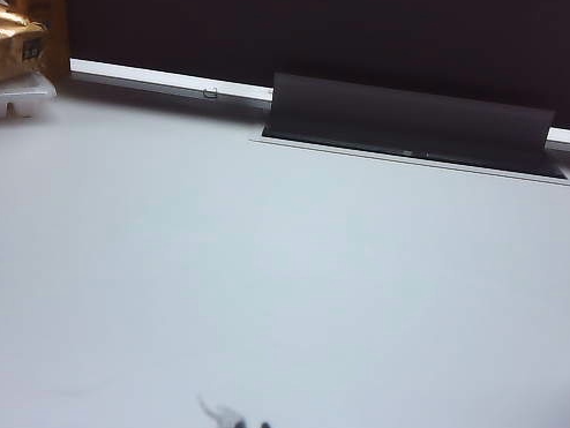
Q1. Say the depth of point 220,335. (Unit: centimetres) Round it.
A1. 33

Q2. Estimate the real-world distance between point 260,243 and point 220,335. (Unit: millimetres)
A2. 115

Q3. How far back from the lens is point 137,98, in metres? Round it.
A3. 0.73

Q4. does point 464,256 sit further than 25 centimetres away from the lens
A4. Yes.

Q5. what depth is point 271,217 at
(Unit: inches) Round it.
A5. 19

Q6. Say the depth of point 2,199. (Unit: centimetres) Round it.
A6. 46

